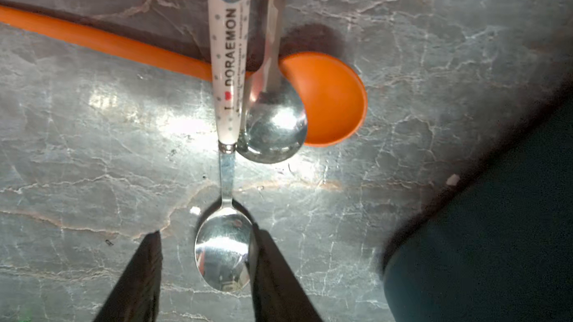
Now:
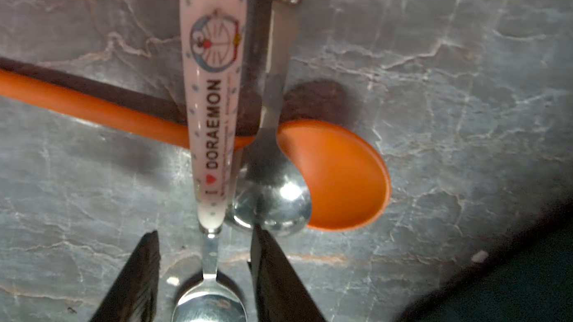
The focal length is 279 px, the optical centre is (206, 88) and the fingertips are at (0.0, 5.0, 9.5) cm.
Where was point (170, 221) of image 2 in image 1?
[193, 152]
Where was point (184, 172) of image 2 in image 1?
[204, 107]
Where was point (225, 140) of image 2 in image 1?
[239, 61]
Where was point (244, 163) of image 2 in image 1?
[253, 92]
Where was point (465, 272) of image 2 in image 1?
[442, 195]
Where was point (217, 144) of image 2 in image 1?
[233, 64]
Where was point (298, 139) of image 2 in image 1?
[296, 67]
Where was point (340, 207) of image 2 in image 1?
[331, 122]
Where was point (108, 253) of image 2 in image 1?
[141, 185]
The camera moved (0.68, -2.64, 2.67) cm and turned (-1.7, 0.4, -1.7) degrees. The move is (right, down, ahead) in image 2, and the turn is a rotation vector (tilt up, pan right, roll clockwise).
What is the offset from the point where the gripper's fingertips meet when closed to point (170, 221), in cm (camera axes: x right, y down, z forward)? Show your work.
In image 1: (193, 152)
Lens distortion: small
Corrected for the turn = (193, 152) rotated by (1.7, -0.4, 1.7) degrees = (189, 143)
Disparity in y = 143 - 221 = -78 px
Pixels from centre = 143 - 88 = 55 px
Depth = (focal length × move down - pixels from centre × move ahead) / disparity = (279 × (-2.64) - 55 × 2.67) / (-78) = (-736.56 - 146.85) / (-78) = -883.41 / (-78) = 11.3 cm
Right of the camera ≈ -1.4 cm
Down from the camera ≈ 5.0 cm
From the fingertips = (right, down, depth) - fingertips = (-1.4, 5.0, 11.3) - (0.0, 5.0, 9.5) = (-1.4, 0.0, 1.8) cm
If I closed now, would that point be between the fingertips? no
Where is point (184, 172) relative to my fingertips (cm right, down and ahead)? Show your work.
In image 1: (204, 107)
Lens distortion: small
Corrected for the turn = (204, 107) rotated by (1.7, -0.4, 1.7) degrees = (202, 99)
Disparity in y = 99 - 172 = -73 px
Pixels from centre = 99 - 88 = 11 px
Depth = (focal length × move down - pixels from centre × move ahead) / disparity = (279 × (-2.64) - 11 × 2.67) / (-73) = (-736.56 - 29.37) / (-73) = -765.93 / (-73) = 10.5 cm
Right of the camera ≈ -0.8 cm
Down from the camera ≈ 3.0 cm
From the fingertips = (right, down, depth) - fingertips = (-0.8, 3.0, 10.5) - (0.0, 5.0, 9.5) = (-0.8, -2.0, 1.0) cm
If I closed now, would that point be between the fingertips? no
